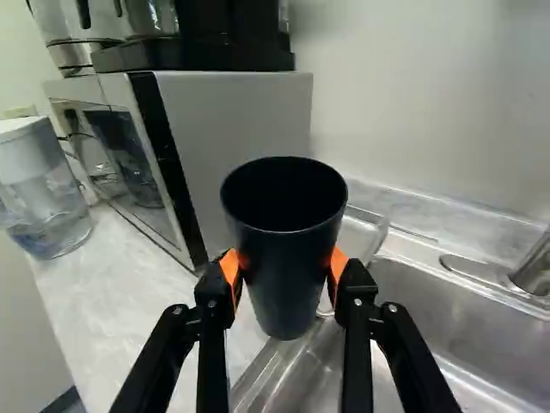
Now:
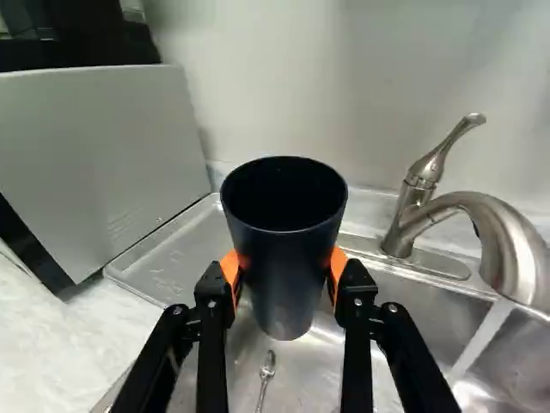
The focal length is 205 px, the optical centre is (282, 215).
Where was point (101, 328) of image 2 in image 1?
hidden
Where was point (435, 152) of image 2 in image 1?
out of view
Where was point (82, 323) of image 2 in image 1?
hidden
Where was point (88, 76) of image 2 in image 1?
[254, 80]
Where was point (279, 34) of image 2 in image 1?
[421, 44]
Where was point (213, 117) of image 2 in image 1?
[322, 122]
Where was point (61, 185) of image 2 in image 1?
[220, 175]
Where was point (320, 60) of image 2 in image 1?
[465, 71]
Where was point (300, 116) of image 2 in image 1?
[424, 126]
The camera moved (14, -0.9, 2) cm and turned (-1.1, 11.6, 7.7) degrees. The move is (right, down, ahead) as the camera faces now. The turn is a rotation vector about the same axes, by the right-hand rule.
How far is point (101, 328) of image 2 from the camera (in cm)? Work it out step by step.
Same point in image 1: hidden, so can't triangulate
Depth ~ 29.9 cm
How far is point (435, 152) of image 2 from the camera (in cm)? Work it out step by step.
Same point in image 1: out of view, so can't triangulate
Depth ~ 29.8 cm
